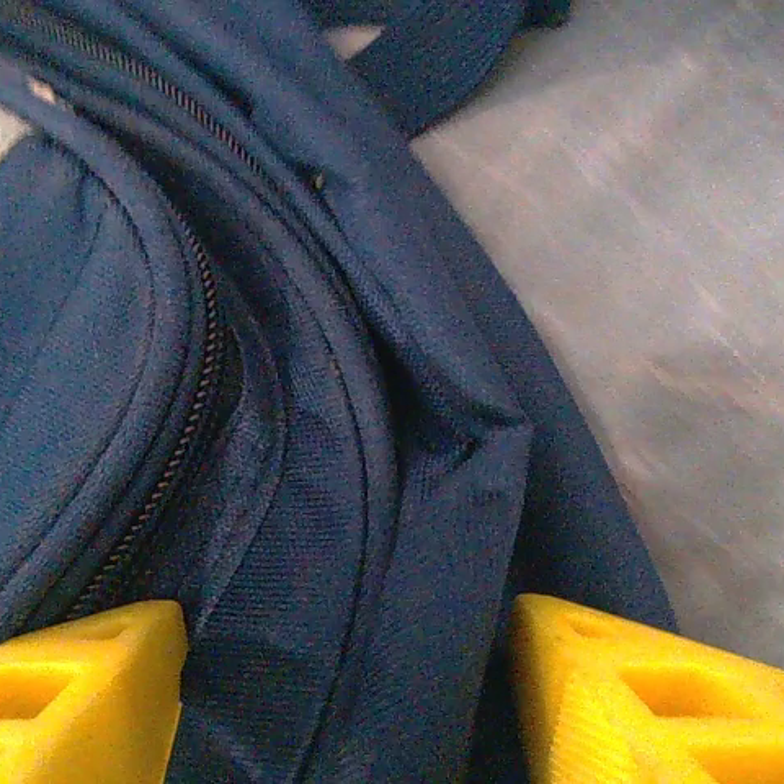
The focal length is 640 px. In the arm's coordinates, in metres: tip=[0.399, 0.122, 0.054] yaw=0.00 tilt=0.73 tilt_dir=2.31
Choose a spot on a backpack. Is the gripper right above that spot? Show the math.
Backpack: pixel (165, 335)
Where the gripper would land: (344, 626)
Gap right in the image: about -0.020 m
Gap up in the image: about 0.043 m
Image right, in the arm's axes = (cos(yaw), sin(yaw)) = (cos(0.00), sin(0.00)) = (1.000, 0.000)
Image up, in the arm's axes = (-sin(yaw), cos(yaw)) = (0.000, 1.000)
Move = gap right * image right + gap up * image up = -0.020 * (1.000, 0.000) + 0.043 * (0.000, 1.000) = (-0.020, 0.043) m
Target = tip + move = (0.399, 0.122) + (-0.020, 0.043) = (0.379, 0.165) m
Length of the move = sqrt((-0.020)^2 + 0.043^2) = 0.047 m
Lined up (within 0.02 m)? 0.047 >= 0.02, so no
